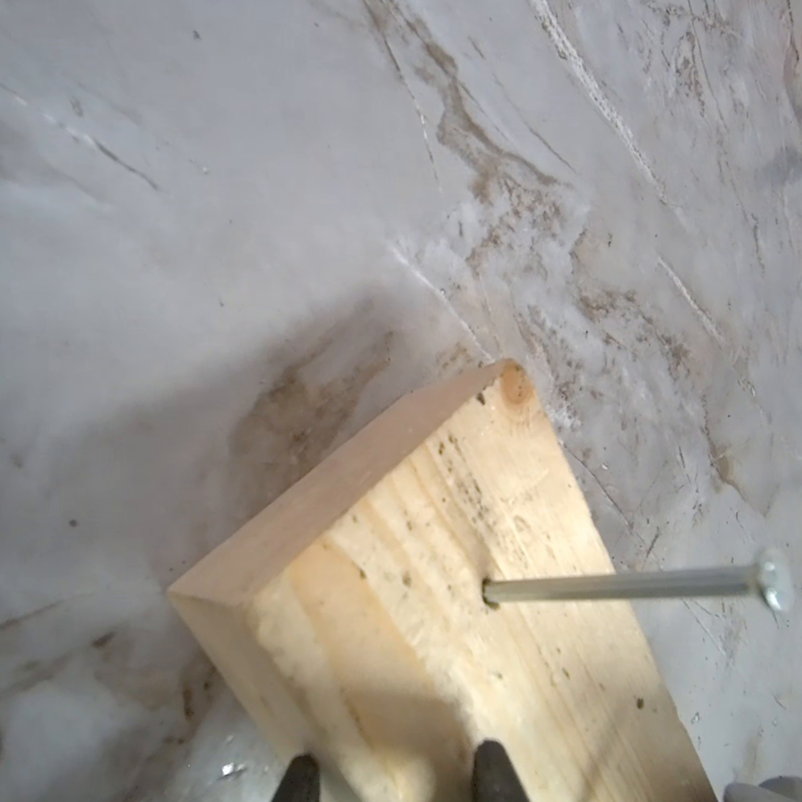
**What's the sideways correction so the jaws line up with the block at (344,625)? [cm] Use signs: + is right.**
-0.5

